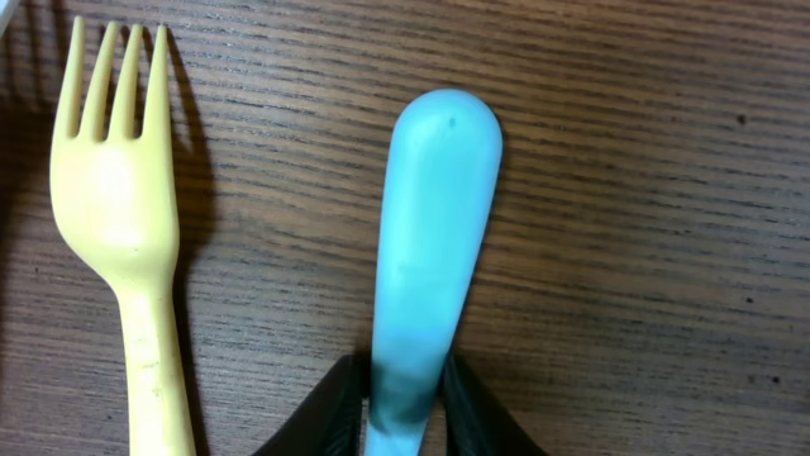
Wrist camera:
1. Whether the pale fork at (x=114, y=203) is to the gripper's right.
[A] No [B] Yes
A
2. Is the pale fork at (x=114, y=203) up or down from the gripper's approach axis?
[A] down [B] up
B
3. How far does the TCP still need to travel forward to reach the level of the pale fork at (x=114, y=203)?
0.8 cm
